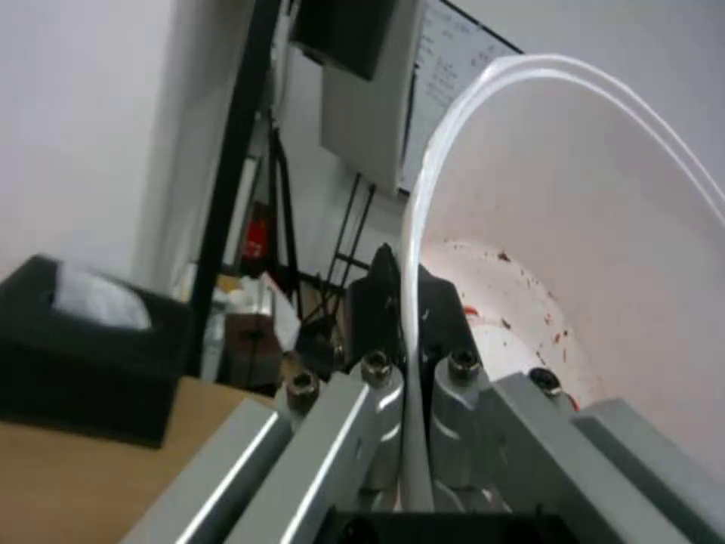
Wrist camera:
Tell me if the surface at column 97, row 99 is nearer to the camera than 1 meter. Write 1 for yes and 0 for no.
1
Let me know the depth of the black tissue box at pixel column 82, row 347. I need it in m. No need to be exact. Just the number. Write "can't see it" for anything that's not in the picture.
0.40
